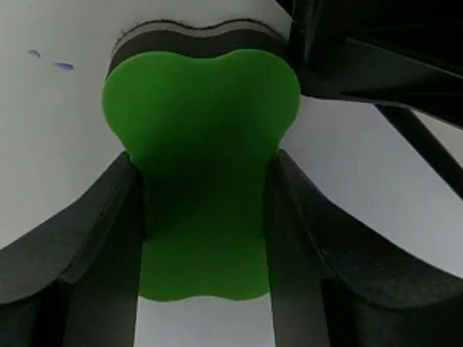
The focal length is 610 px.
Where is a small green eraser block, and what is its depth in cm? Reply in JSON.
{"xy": [201, 100], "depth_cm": 12.6}
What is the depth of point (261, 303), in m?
0.178
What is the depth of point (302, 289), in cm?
9.0
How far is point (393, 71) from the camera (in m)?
0.105
